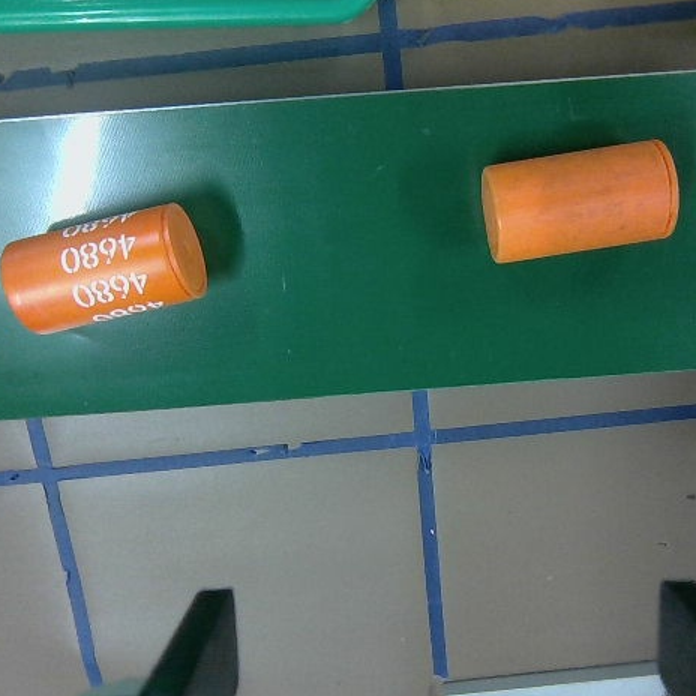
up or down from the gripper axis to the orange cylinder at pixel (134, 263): Up
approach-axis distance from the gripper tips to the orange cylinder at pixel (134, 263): 6.5 inches
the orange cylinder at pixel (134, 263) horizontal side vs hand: Left
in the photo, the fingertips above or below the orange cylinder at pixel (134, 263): Below
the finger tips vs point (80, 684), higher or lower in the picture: Higher
